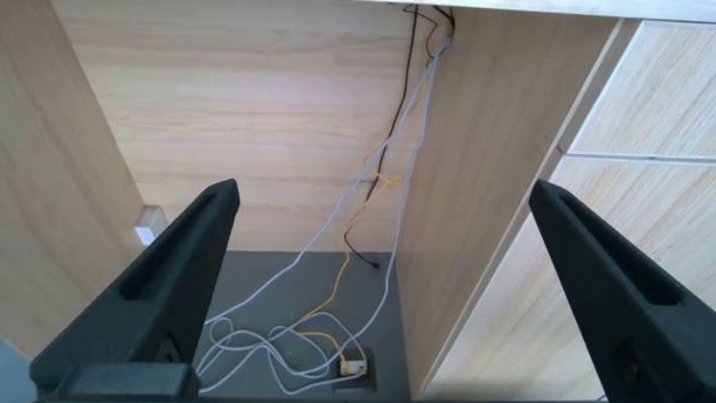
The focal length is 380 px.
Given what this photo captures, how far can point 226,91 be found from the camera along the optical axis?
0.843m

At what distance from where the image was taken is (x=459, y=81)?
676 millimetres

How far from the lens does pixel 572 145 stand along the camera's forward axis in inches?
14.44

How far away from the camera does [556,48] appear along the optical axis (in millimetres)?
394

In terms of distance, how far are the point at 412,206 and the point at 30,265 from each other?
760 mm

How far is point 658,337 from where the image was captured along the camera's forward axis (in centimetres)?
7.7

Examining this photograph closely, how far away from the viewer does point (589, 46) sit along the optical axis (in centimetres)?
34.3

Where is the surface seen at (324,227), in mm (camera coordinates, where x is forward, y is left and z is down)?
(1140, 100, 77)

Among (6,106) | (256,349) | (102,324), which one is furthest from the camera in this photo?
(256,349)

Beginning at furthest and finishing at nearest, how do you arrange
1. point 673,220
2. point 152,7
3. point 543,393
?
1. point 543,393
2. point 152,7
3. point 673,220

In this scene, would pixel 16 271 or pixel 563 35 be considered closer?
pixel 563 35

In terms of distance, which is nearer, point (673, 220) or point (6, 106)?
point (673, 220)

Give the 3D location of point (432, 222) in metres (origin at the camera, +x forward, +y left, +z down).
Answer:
(0.809, -0.151, 0.045)

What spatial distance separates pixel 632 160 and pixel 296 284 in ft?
2.994

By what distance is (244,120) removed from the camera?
89.3 centimetres

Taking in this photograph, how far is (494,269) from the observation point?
51.9 centimetres

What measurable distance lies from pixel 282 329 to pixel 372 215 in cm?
38.8

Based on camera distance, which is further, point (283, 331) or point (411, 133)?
point (283, 331)

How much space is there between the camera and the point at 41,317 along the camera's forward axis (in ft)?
2.297

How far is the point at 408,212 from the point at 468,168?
1.419 feet

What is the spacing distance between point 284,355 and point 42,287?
1.753ft

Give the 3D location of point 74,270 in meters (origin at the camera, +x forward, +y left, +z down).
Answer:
(0.775, 0.556, 0.135)

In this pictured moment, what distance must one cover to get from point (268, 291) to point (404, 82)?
673 mm
